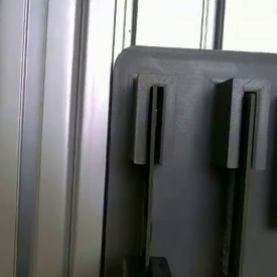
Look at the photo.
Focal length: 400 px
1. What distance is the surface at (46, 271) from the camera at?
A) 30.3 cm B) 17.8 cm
B
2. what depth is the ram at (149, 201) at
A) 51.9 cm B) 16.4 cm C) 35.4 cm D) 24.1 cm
B
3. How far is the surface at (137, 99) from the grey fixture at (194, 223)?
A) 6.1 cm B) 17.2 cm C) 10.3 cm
A
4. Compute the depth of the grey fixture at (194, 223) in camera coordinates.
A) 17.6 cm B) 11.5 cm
A
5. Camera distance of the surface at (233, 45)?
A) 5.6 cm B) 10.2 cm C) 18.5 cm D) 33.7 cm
C
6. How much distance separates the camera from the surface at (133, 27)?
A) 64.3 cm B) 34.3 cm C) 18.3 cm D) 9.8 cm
C
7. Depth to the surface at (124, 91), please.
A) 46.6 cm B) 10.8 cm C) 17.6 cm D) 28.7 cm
C
